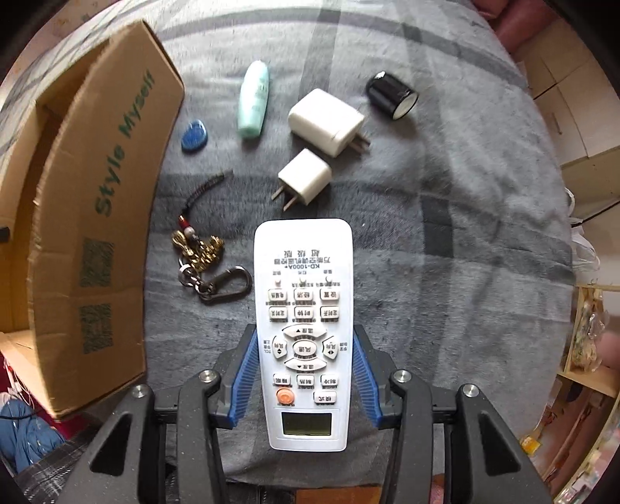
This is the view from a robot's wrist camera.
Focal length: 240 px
Prompt: Suppose scene points in front of the lens get negative z values. Which object's z is the minimum of the two, the long white remote control or the blue tag located at (194, 137)?
A: the long white remote control
B: the blue tag
Response: B

Prompt: To bring the camera into contact with one of the long white remote control or the blue tag located at (194, 137), which needs less travel?
A: the blue tag
B: the long white remote control
Response: B

Prompt: If crop_x is updated from the long white remote control's center x to the blue tag located at (194, 137)'s center x, does the crop move toward the left or right?
A: right
B: left
Response: B

Prompt: If this photo were mirrored horizontally, would the blue tag located at (194, 137) appear to the right or left of the long white remote control?
A: left
B: right
Response: B

Prompt: Rotate this image 180 degrees: would the long white remote control then appear lower than the blue tag located at (194, 137)?
A: no
B: yes
Response: A

